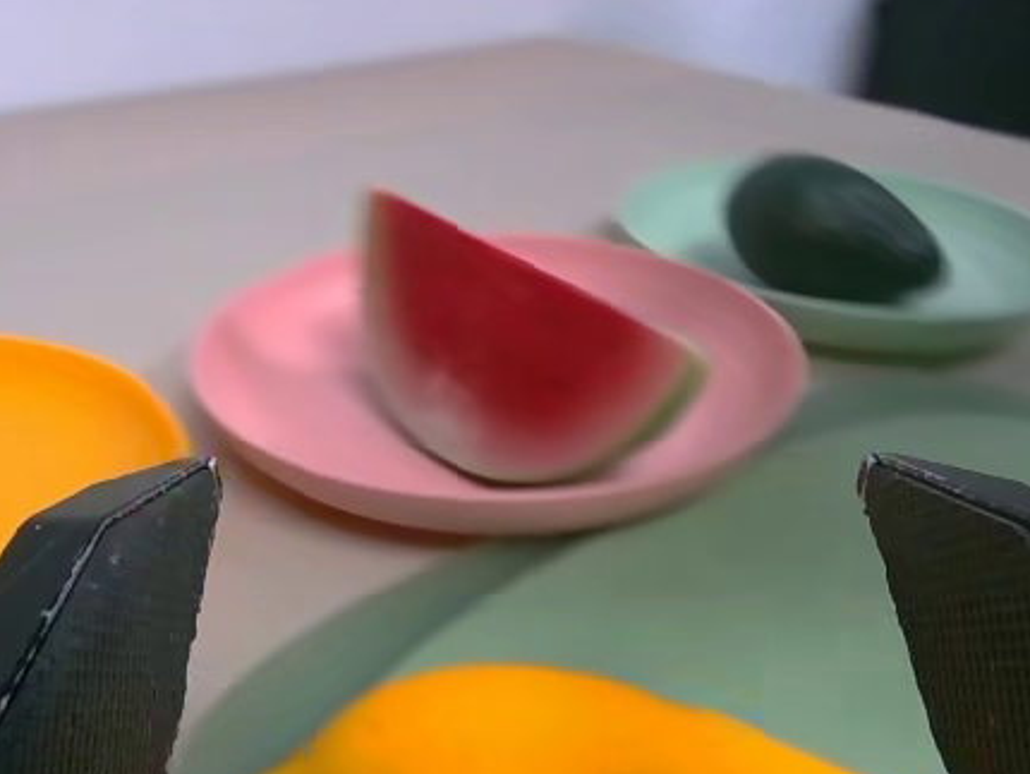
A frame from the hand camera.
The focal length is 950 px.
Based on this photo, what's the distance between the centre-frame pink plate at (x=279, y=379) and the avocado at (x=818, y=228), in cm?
22.0 centimeters.
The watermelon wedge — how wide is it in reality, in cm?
6.3 centimeters.
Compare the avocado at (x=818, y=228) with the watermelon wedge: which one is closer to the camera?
The watermelon wedge.
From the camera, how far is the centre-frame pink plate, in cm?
31.6 centimeters.
